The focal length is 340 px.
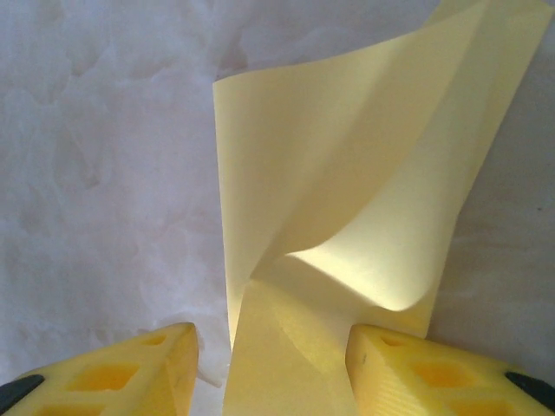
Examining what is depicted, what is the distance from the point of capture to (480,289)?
0.074 m

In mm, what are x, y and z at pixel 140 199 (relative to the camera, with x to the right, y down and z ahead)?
(-52, -5, 130)

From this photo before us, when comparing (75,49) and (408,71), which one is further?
(75,49)

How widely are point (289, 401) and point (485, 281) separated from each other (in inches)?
2.77

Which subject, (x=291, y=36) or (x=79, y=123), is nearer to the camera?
(x=291, y=36)

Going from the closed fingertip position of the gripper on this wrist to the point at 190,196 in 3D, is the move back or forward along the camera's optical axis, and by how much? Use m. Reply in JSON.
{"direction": "forward", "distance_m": 0.022}

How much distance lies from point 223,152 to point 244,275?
3.9 cm

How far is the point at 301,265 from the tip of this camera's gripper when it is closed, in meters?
0.021

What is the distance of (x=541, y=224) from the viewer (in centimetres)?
6.6

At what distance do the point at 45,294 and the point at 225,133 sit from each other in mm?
160

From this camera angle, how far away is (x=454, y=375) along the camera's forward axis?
0.069m

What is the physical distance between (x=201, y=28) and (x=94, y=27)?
54mm

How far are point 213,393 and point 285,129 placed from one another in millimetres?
102

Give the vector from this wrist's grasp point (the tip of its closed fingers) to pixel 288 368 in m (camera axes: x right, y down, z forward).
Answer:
(0.003, 0.013, 0.012)

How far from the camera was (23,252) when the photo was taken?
19.5cm

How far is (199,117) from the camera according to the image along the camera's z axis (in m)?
0.107

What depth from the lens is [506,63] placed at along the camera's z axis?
0.212 feet

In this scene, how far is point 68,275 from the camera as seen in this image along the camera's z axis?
0.172 meters

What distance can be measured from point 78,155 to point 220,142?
0.266 ft

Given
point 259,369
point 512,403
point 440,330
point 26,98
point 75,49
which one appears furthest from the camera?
point 26,98

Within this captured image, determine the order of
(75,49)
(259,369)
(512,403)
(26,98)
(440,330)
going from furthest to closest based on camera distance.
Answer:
(26,98) → (75,49) → (259,369) → (440,330) → (512,403)

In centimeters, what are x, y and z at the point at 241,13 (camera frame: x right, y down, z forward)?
(-1.0, -5.4, 9.2)

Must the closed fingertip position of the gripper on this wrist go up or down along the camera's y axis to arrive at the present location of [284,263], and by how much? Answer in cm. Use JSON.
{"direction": "up", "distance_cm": 2.0}

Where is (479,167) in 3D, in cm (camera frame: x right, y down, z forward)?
(4.2, -0.9, 7.0)

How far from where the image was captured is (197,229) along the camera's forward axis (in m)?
0.117

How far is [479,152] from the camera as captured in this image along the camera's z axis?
69mm
